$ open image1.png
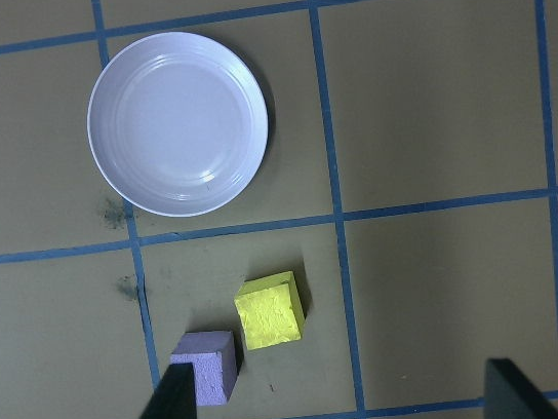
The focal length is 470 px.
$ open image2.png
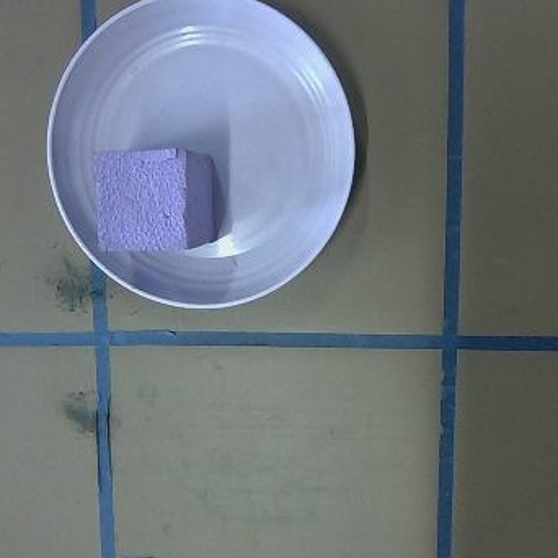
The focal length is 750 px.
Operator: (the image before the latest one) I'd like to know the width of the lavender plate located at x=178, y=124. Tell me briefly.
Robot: The physical width of the lavender plate located at x=178, y=124 comes out to 20.2 cm.
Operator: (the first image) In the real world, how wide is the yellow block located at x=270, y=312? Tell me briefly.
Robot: Width-wise, the yellow block located at x=270, y=312 comes in at 6.9 cm.
